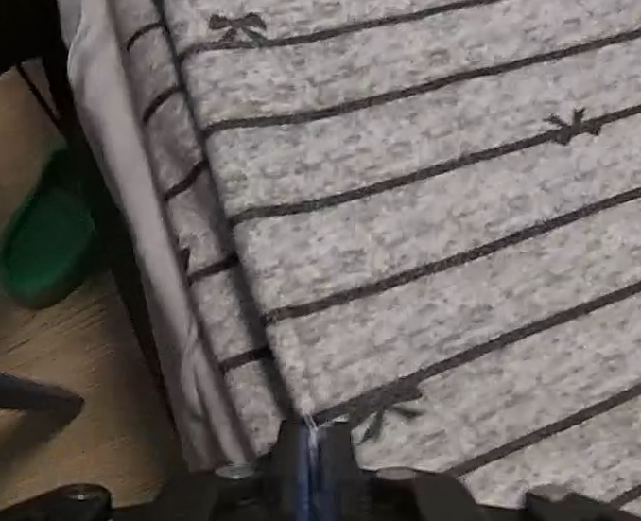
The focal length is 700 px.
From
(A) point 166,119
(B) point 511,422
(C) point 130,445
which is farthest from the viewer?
(C) point 130,445

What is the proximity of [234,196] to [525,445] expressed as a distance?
0.100 meters

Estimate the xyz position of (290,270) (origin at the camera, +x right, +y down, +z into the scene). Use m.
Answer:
(-0.008, 0.003, 0.185)

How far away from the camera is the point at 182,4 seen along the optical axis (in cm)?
21.3

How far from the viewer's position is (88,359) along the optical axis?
702 millimetres

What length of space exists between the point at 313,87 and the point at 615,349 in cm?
11.4

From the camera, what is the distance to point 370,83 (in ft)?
0.684

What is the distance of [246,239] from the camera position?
0.186 meters

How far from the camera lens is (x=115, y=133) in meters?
0.220

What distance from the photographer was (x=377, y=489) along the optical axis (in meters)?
0.103

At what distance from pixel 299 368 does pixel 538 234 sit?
7.6 cm

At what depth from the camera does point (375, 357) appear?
180 mm

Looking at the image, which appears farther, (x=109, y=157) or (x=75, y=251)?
(x=75, y=251)

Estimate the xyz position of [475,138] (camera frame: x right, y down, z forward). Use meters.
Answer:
(0.045, -0.036, 0.203)

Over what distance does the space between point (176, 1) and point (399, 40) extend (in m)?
0.072

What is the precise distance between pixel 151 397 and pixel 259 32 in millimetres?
541

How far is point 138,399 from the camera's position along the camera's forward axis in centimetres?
68.9

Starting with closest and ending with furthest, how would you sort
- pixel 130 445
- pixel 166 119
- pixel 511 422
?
pixel 511 422 → pixel 166 119 → pixel 130 445

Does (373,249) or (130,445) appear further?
(130,445)

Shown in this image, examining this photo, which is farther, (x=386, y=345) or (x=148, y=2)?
(x=148, y=2)

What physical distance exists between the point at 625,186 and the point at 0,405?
0.480 metres

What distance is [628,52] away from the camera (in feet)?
0.707

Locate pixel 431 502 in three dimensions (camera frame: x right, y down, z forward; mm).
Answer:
(15, 32, 91)
